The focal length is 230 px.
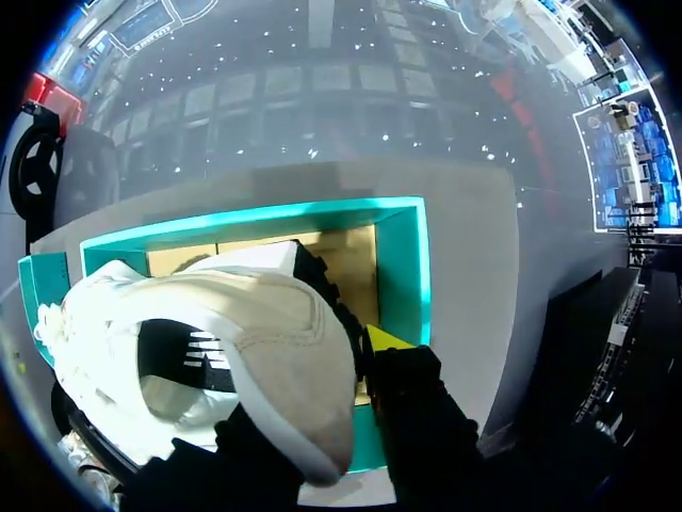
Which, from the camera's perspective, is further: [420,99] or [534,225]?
[534,225]

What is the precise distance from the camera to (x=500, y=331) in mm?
333

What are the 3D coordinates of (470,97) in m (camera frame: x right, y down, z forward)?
(0.235, -0.278, 0.311)

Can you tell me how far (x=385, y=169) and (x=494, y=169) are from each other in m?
0.213

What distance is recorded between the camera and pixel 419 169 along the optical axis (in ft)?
0.996

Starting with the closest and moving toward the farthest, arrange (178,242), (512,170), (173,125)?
(178,242)
(173,125)
(512,170)

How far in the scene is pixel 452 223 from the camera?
312 mm

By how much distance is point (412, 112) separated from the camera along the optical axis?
0.299m

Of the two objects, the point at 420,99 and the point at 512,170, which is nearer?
the point at 420,99

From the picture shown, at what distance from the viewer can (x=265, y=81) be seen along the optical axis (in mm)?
271

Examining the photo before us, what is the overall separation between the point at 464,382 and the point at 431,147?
41.8 centimetres

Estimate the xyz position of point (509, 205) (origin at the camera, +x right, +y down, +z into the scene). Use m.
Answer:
(0.297, -0.072, 0.326)

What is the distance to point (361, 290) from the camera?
29.1 centimetres

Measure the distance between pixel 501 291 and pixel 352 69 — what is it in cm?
45.7

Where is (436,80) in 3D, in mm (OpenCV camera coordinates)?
(162, -295, 302)

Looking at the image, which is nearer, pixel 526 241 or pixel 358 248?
pixel 358 248

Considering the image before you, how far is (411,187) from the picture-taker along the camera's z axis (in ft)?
0.994

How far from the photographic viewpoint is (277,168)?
0.923 ft

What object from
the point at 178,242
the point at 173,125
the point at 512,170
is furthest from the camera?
the point at 512,170

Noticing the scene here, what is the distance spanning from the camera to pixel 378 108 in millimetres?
293

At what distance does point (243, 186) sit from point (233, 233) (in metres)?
0.111

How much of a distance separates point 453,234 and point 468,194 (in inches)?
2.79

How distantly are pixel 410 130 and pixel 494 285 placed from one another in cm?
29.3
